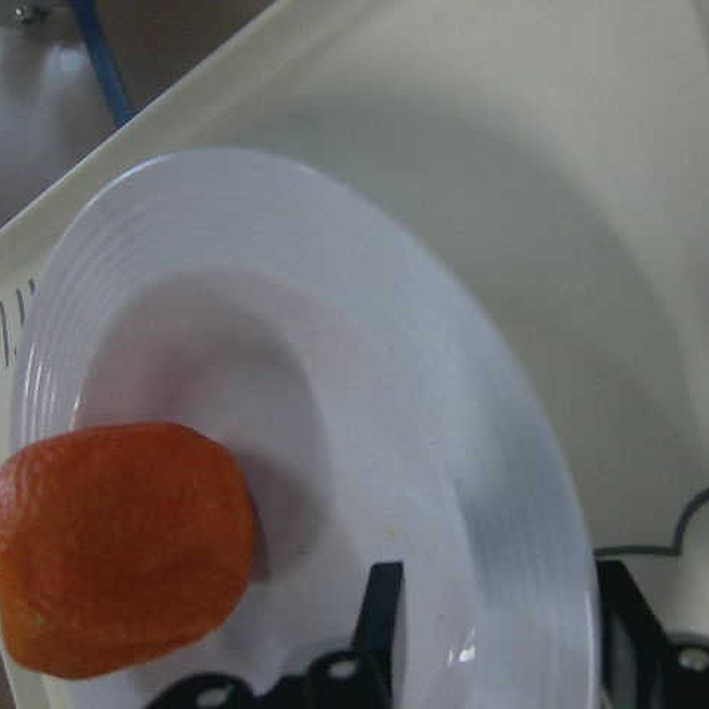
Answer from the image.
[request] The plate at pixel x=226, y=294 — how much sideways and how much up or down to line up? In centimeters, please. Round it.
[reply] Jog 7 centimetres to the left and 7 centimetres up.
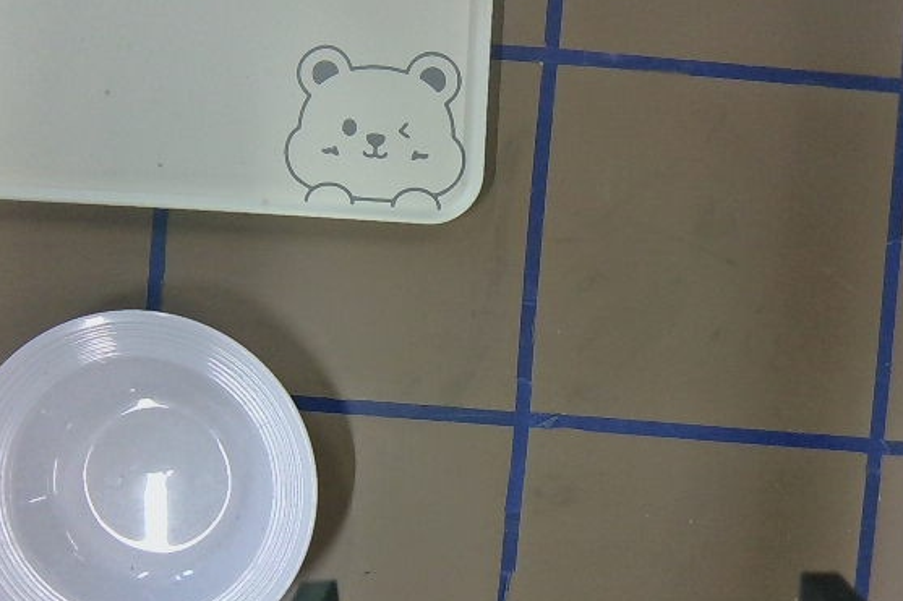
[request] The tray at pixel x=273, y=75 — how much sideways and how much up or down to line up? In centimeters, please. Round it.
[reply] Jog 17 centimetres to the left and 19 centimetres up.
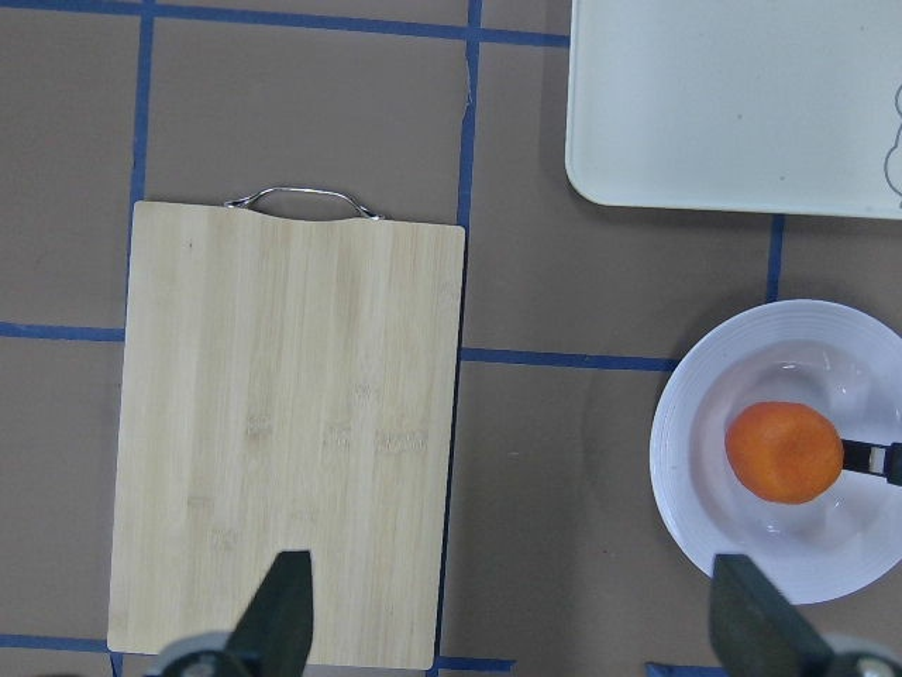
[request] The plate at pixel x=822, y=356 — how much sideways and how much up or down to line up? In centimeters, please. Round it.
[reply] Jog 26 centimetres to the right and 1 centimetre up.
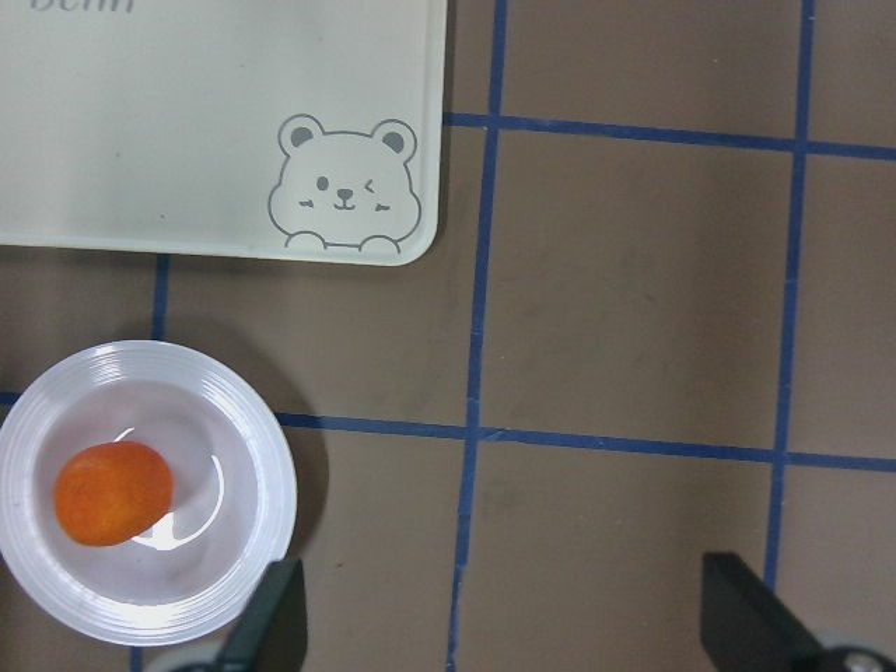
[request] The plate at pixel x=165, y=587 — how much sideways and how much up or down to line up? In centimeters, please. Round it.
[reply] Jog 23 centimetres to the left and 16 centimetres down.
